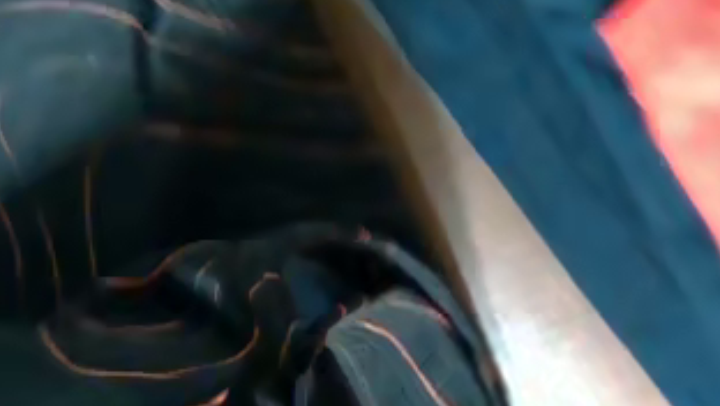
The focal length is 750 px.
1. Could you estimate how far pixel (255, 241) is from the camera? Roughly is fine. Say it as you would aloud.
Seven inches.
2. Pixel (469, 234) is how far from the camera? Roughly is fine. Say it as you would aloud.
Eight inches.
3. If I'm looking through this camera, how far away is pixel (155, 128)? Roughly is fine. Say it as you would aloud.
Seven inches.
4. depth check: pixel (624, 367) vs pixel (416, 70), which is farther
Pixel (624, 367).
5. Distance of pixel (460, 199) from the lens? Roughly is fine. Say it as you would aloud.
Eight inches.
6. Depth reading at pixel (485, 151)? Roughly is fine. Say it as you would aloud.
Seven inches.
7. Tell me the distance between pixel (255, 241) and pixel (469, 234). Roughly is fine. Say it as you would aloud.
Two inches.
